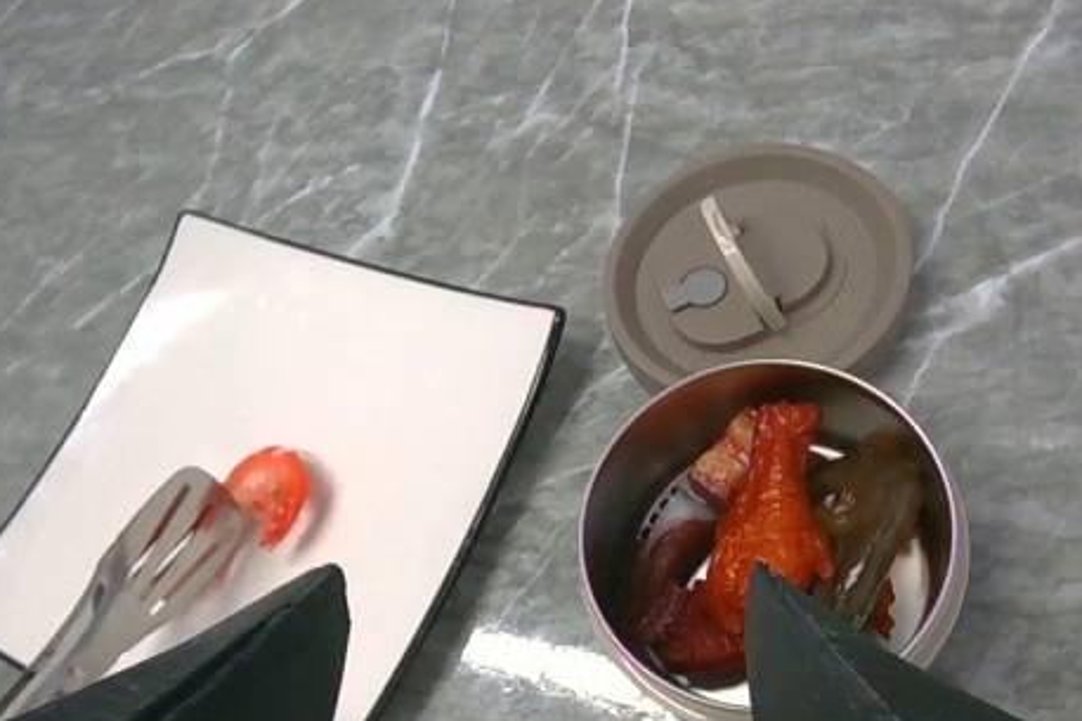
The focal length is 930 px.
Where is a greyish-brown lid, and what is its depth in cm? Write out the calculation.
Position in the image: (761, 268)
Edge pixels: (607, 281), (909, 246)
Apparent span = √((909 − 607)² + (281 − 246)²) = 304 px
Physical span ≈ 11.2 cm
Depth = focal length × physical span / apparent span = 930 × 11.2 / 304 = 34.3 cm
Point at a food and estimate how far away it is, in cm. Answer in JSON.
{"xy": [768, 518], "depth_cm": 27.2}
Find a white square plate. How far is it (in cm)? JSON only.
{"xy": [369, 351], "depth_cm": 39.0}
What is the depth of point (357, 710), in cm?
32.3
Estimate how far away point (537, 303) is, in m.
0.36
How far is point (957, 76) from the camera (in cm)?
37.6
